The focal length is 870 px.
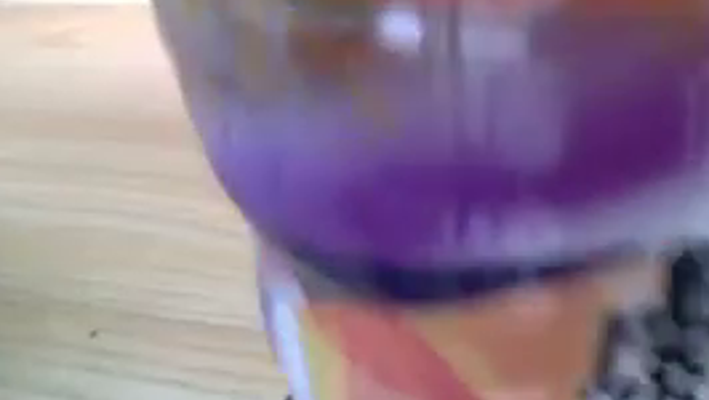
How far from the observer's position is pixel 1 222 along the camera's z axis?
13.16 inches

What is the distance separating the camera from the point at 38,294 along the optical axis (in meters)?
0.295

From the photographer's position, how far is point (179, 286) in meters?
0.285

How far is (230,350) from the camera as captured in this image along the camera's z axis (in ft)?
0.844

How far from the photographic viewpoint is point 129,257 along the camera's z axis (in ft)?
0.990

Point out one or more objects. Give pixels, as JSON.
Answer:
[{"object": "bottle", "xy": [635, 276]}]

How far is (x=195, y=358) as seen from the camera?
256 millimetres
